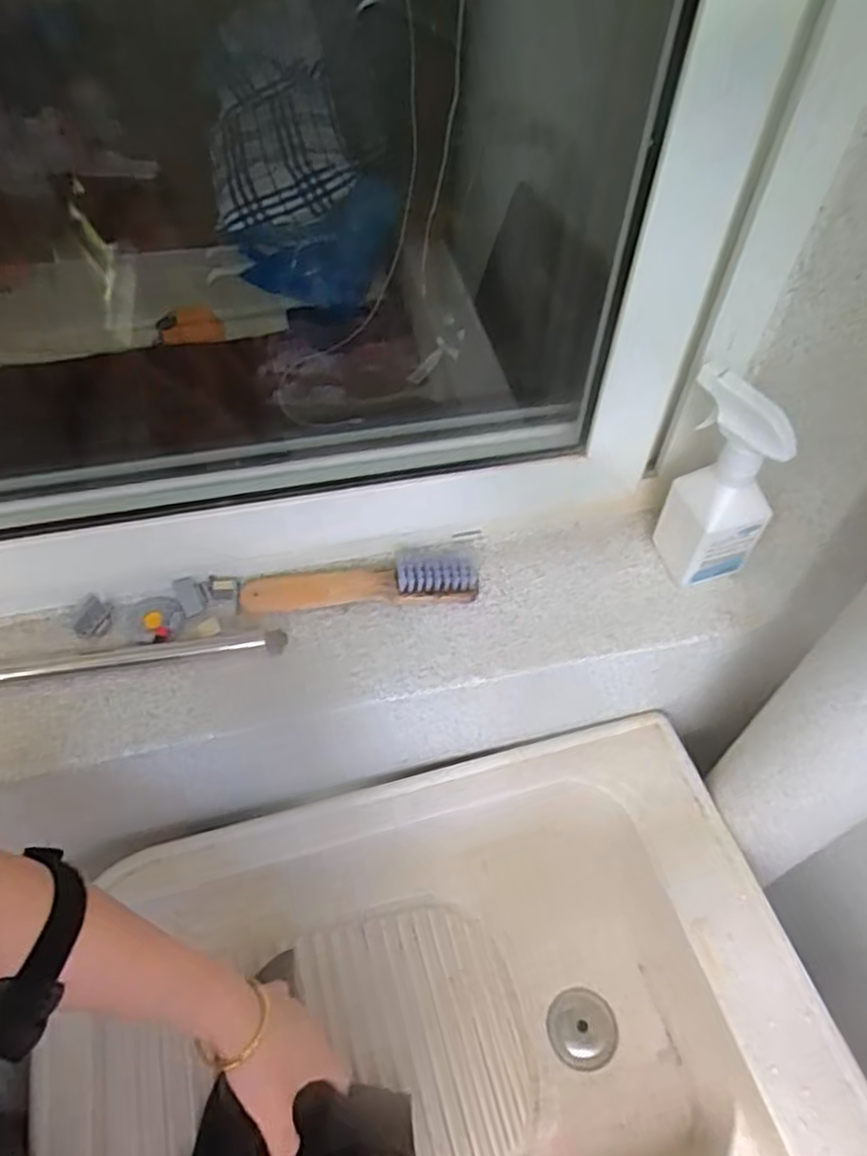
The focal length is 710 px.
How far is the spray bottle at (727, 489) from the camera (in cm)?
56.9
